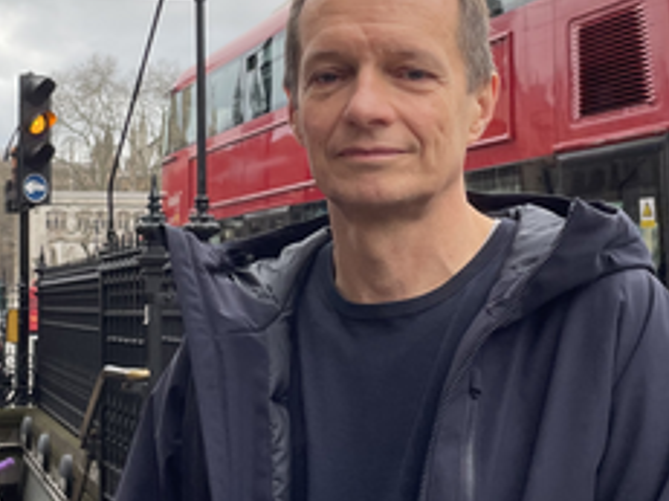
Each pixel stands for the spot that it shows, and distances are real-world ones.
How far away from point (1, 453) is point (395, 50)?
1211 cm

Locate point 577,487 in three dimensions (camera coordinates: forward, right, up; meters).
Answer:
(1.48, 0.28, -0.27)

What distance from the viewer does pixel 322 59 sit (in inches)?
66.9

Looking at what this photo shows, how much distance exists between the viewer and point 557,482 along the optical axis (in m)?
1.48

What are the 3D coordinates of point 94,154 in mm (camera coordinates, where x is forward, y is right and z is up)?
(52938, -10366, 4107)

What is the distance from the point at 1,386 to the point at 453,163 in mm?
13016

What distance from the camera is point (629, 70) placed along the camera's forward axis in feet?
21.5

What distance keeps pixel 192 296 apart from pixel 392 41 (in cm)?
43

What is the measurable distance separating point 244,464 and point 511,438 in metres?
0.33

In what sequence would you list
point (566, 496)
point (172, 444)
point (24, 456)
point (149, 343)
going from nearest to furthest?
point (566, 496) → point (172, 444) → point (149, 343) → point (24, 456)

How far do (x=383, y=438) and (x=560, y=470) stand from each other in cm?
23

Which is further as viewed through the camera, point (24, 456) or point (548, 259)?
point (24, 456)

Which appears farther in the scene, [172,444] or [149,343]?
[149,343]

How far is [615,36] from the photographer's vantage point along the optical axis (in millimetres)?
6665

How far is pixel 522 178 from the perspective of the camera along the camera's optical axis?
298 inches

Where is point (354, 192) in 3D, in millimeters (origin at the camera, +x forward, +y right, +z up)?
(1632, 25, 76)

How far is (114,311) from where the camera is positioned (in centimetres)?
857

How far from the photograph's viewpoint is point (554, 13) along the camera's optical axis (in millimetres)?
7280

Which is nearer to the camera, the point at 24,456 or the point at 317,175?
the point at 317,175

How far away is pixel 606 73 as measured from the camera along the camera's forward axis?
675 cm

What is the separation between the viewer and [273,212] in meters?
11.7

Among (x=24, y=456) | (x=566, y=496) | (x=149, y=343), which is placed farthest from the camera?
(x=24, y=456)

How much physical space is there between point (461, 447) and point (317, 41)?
58cm
